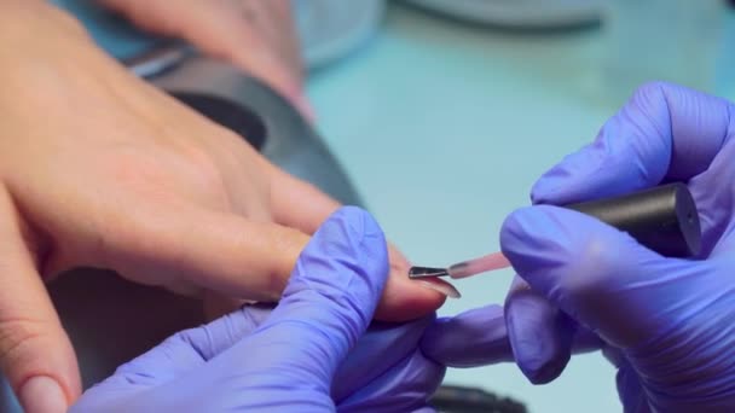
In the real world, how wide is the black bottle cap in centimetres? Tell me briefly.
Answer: 1.4 centimetres or so.
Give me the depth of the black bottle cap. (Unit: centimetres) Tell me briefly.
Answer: About 29.5 centimetres from the camera.
